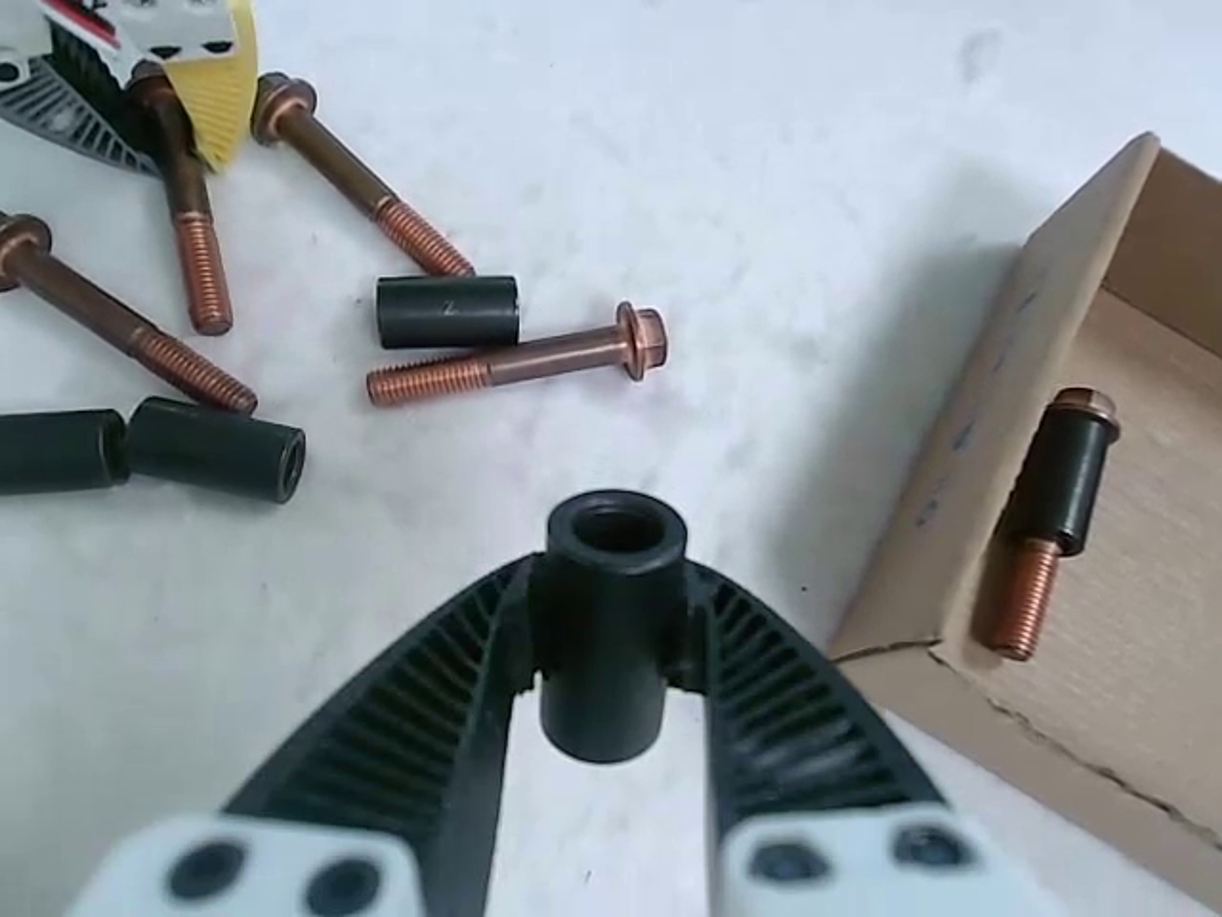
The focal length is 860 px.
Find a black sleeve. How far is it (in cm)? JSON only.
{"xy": [611, 677], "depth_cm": 12.3}
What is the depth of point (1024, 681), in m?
0.210
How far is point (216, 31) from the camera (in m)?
0.178
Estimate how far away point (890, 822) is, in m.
0.078
